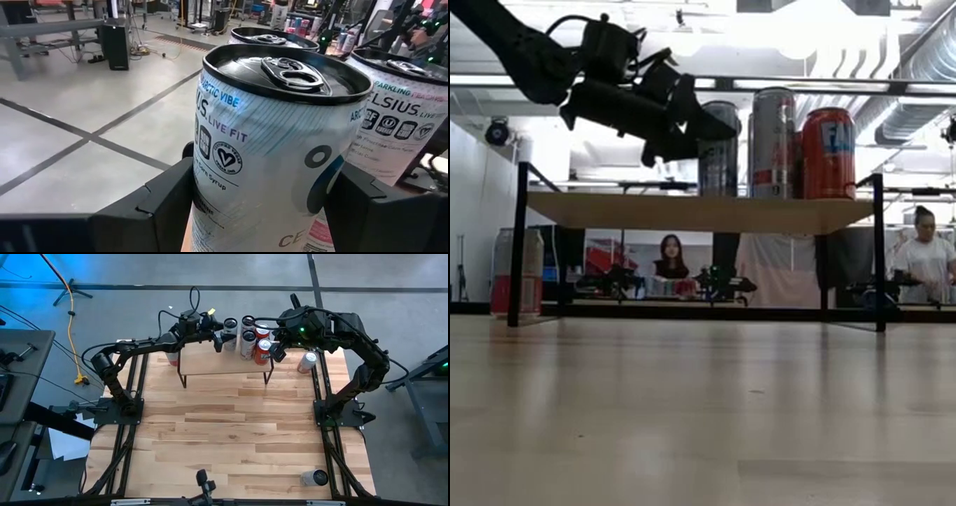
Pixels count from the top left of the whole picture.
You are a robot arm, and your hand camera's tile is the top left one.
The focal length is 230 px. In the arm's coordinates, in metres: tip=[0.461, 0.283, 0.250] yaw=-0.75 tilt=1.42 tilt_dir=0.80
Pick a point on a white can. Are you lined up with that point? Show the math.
White can: at (272, 154)
Going straight down, the gripper lands at: (246, 167)
Gap right in the picture ≈ 0.001 m
Gap up in the picture ≈ -0.032 m (as if seen from straight overhead; perspective puts the point's pixel above the landing spot)
Picture right, in the arm's axes = (cos(yaw), sin(yaw)) = (cos(-0.75), sin(-0.75)) = (0.732, -0.682)
Picture up, in the arm's axes = (-sin(yaw), cos(yaw)) = (0.682, 0.732)
Move = gap right · picture right + gap up · picture up = 0.001 · (0.732, -0.682) + (-0.032) · (0.682, 0.732) = (-0.021, -0.024) m
New position = tip + move = (0.461, 0.283) + (-0.021, -0.024) = (0.440, 0.259) m
Length of the move = √((-0.021)² + (-0.024)²) = 0.032 m
Lined up (within 0.02 m)? 0.032 ≥ 0.02, so no
